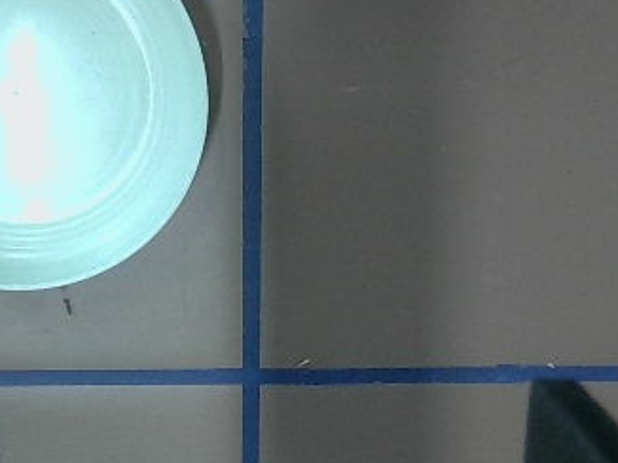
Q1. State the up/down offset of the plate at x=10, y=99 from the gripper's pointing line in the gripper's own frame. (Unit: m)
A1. 0.020 up

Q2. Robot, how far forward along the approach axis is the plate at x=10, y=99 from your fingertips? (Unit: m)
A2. 0.299

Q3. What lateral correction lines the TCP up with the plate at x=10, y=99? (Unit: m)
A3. 0.112 left

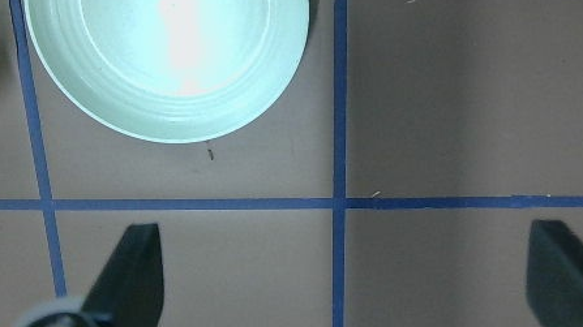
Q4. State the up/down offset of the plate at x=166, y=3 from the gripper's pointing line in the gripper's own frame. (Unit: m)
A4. 0.039 up

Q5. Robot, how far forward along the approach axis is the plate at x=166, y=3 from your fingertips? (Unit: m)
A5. 0.290

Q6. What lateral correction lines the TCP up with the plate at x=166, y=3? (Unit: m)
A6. 0.114 left

